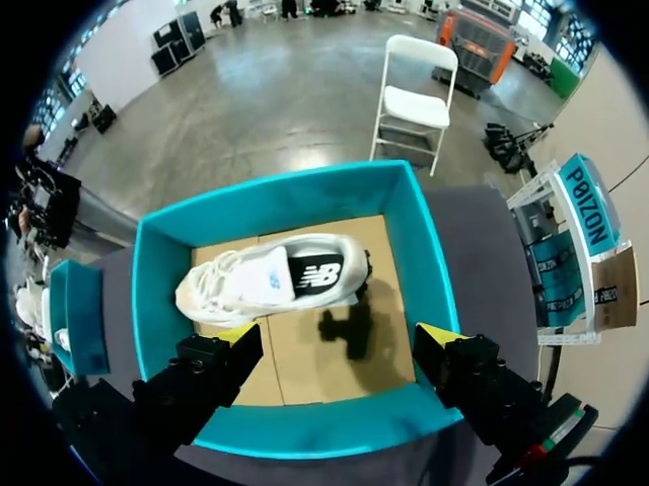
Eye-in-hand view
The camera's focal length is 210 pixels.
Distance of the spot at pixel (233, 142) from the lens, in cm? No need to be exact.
143
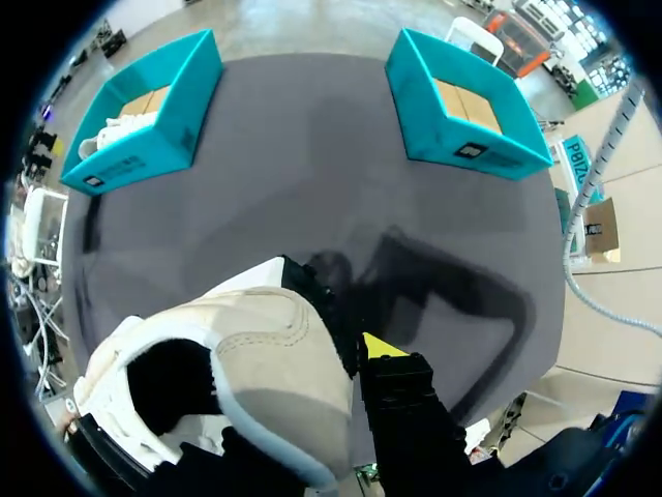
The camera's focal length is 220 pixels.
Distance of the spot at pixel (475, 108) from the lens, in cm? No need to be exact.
43
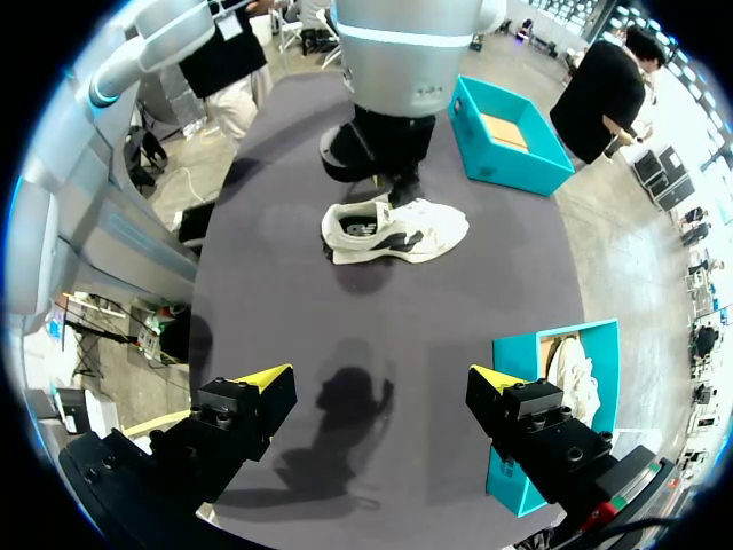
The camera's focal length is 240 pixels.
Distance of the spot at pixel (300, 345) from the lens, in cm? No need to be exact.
42
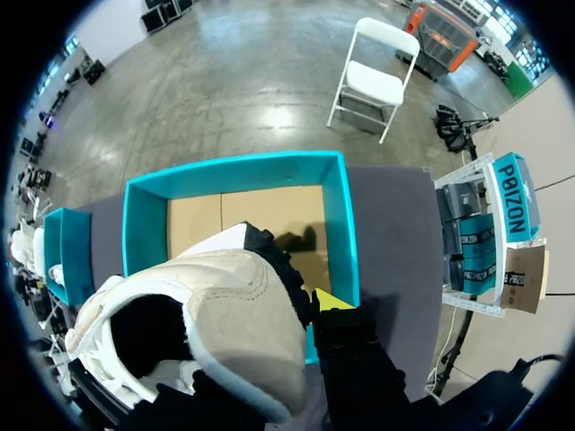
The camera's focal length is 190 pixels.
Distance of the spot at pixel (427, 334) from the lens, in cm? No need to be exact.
36
